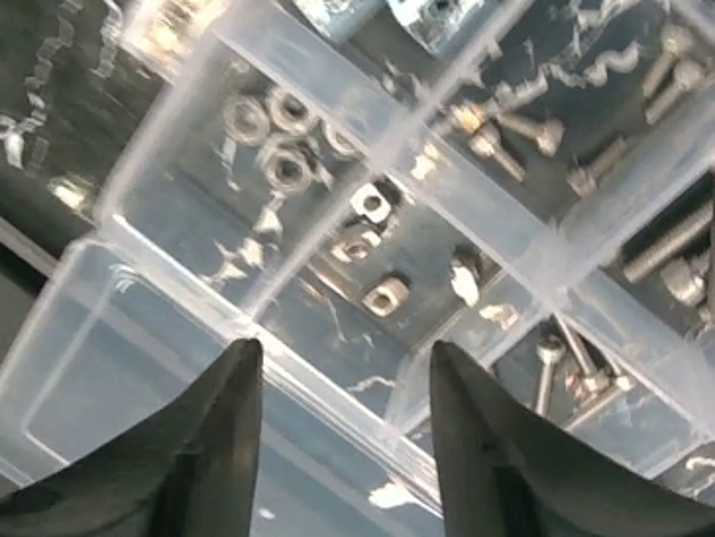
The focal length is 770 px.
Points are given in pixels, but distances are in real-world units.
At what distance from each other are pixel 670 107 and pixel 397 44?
69 millimetres

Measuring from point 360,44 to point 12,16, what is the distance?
0.105 m

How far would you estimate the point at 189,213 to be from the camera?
23.6 centimetres

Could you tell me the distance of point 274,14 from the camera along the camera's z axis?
0.613 ft

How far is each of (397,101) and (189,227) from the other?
3.08 inches

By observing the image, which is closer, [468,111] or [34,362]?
[468,111]

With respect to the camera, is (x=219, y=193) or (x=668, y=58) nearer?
(x=668, y=58)

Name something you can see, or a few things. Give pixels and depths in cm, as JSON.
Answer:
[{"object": "containers", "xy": [503, 187], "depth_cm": 20.6}]

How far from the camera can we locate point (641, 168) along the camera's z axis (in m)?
0.188

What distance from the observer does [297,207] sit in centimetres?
22.7

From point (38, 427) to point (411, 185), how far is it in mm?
178

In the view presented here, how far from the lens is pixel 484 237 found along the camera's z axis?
195mm

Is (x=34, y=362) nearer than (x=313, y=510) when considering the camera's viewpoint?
Yes

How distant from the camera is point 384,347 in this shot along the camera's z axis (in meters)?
0.243

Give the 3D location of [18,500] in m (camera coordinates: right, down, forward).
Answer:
(-0.033, 0.023, 0.075)

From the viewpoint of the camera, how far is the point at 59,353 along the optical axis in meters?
0.258

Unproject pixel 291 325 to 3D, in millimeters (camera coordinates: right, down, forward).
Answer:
(-21, 18, 248)

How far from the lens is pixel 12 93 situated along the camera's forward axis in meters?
0.233
